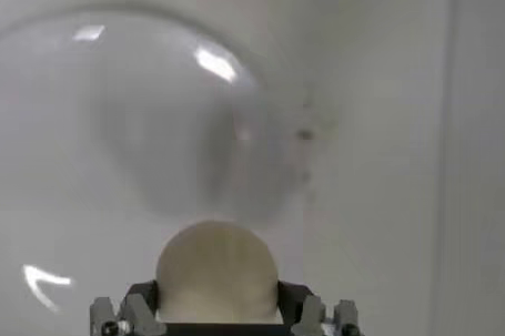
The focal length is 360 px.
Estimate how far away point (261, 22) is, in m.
0.316
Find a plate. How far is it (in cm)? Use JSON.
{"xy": [8, 196], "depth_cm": 28.9}
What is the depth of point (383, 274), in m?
0.345
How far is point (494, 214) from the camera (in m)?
0.317
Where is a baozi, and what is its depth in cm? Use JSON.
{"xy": [215, 272], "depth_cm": 20.9}
